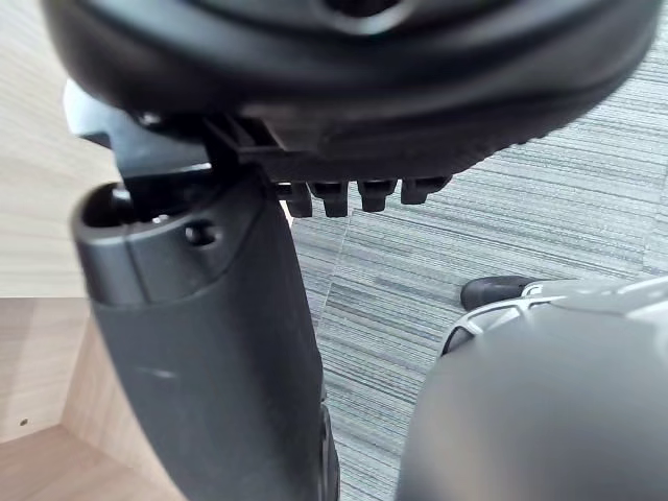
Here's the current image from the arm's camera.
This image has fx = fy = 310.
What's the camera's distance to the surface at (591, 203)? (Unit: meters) 0.511 m
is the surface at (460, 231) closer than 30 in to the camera yes
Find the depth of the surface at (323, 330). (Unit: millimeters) 607 mm
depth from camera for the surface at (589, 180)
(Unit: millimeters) 515 mm
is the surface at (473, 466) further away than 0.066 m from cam yes
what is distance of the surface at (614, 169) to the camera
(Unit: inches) 20.0 in
